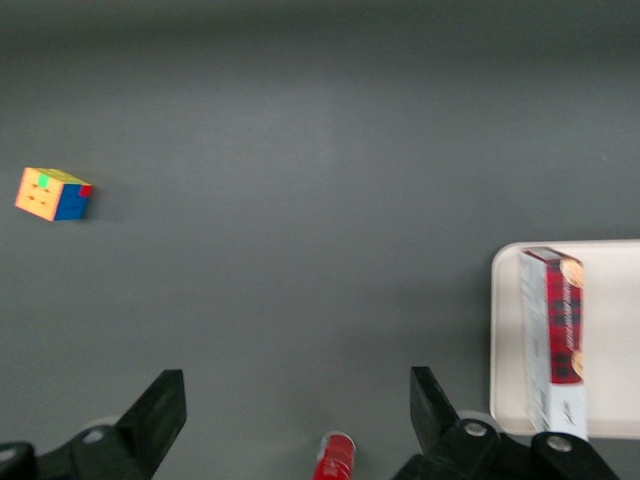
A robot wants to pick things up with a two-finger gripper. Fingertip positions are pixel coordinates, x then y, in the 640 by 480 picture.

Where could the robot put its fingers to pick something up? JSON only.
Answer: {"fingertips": [[54, 222], [62, 165]]}

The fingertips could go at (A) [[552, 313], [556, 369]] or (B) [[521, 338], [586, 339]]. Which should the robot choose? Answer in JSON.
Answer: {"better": "B", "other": "too_narrow"}

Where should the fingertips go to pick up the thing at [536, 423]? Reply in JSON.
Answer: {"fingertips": [[520, 345], [587, 344]]}

